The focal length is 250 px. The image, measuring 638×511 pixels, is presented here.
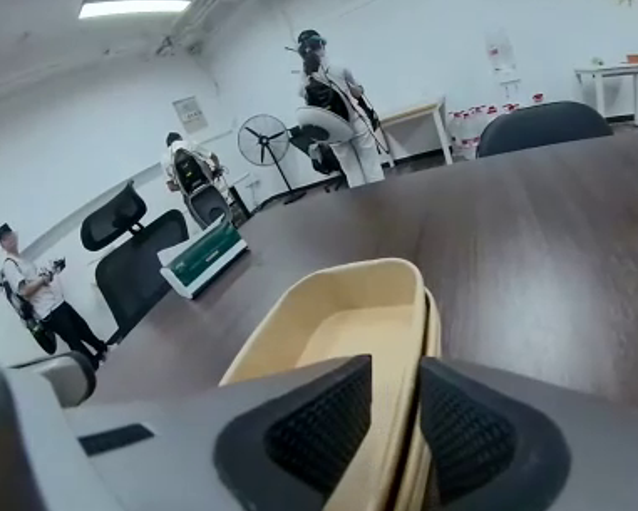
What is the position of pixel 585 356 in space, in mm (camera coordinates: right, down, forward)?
(156, 69, 96)

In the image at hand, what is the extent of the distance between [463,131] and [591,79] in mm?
1592

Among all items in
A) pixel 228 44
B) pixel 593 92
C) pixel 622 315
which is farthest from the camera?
pixel 228 44

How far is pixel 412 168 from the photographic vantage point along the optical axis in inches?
109.72

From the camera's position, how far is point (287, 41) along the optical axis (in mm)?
2814

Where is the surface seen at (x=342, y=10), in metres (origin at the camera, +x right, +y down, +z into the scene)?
(0.076, -2.884, 2.272)

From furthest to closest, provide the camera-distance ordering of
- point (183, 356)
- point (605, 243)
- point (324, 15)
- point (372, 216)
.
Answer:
point (324, 15)
point (372, 216)
point (183, 356)
point (605, 243)

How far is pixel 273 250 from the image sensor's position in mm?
492

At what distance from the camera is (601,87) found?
101.9cm

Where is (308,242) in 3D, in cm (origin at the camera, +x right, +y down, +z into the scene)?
(-1.8, -2.3, 44.6)

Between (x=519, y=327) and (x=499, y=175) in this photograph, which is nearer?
(x=519, y=327)

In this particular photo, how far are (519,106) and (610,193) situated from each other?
2586 millimetres

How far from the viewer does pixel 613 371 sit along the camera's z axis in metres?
0.077

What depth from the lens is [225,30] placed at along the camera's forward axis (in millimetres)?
3111

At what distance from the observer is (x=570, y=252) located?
152 millimetres

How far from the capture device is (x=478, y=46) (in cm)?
176.6

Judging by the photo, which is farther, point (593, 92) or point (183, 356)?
point (593, 92)

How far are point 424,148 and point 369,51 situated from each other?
4.550ft

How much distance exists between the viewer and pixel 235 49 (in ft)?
10.549

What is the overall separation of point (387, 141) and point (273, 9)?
245.1cm

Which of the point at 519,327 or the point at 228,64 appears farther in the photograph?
the point at 228,64

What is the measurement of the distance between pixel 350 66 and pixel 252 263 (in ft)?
10.428

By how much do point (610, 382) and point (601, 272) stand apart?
0.097 m
